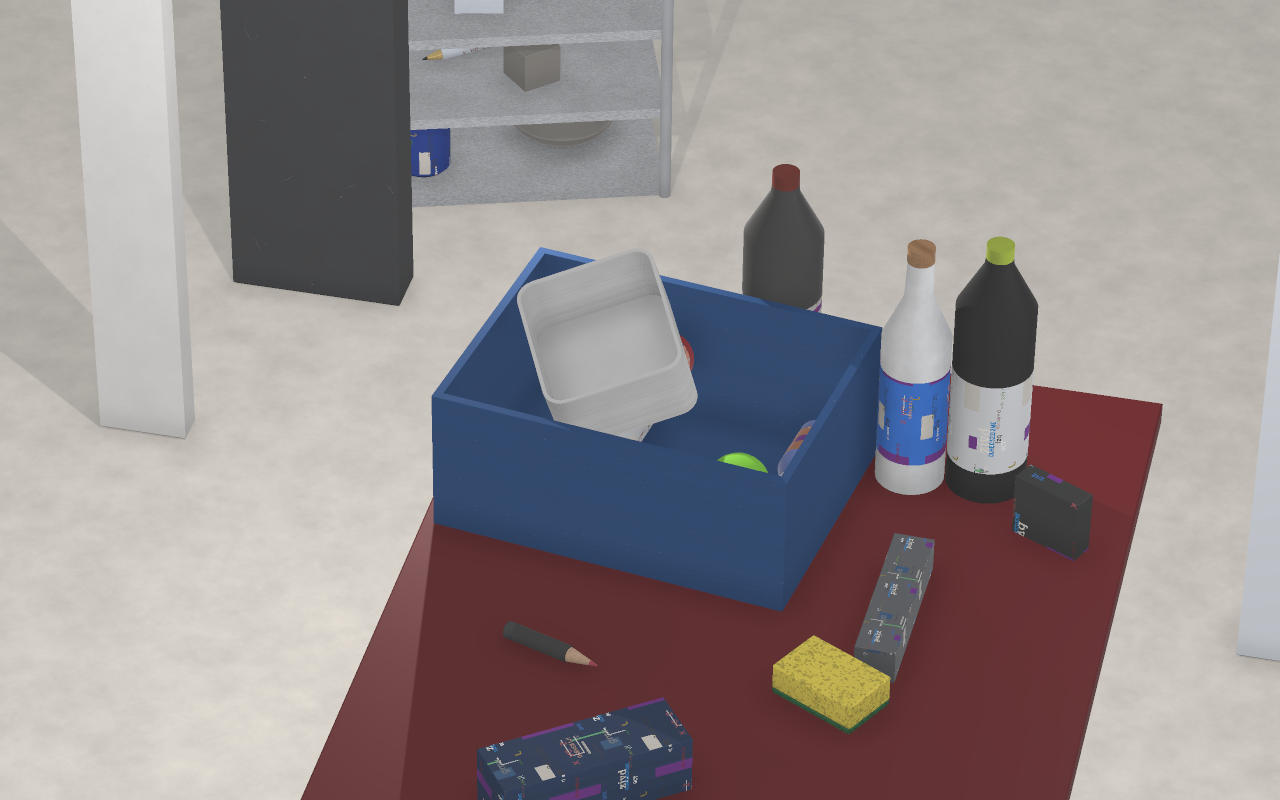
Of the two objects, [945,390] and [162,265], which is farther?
[162,265]

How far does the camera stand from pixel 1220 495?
21.416 feet

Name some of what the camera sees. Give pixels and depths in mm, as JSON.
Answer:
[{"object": "bin", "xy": [607, 344], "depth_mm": 5214}]

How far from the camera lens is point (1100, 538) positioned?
5.192 m

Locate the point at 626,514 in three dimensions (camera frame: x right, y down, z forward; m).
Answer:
(-0.014, 0.121, 5.090)

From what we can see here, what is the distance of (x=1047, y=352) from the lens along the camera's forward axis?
6.789 meters

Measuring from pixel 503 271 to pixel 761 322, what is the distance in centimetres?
171.4

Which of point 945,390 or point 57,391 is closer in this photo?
point 945,390

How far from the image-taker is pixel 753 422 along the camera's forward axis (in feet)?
17.516

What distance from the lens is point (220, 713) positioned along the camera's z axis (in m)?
6.139

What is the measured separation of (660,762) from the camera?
4814mm

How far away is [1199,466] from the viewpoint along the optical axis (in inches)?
259.03

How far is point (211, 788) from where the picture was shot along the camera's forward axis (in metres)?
6.022

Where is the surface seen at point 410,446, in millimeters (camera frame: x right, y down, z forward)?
(-314, 64, 6597)

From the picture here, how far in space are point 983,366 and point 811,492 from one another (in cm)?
23.2

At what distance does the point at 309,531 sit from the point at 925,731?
1688 mm

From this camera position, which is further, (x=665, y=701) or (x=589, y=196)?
(x=589, y=196)

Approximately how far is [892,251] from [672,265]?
0.321 m
